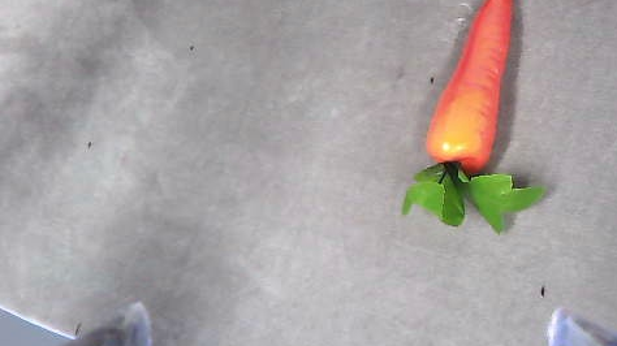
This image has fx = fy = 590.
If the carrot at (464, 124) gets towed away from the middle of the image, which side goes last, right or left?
left
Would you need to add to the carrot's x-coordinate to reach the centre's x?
no
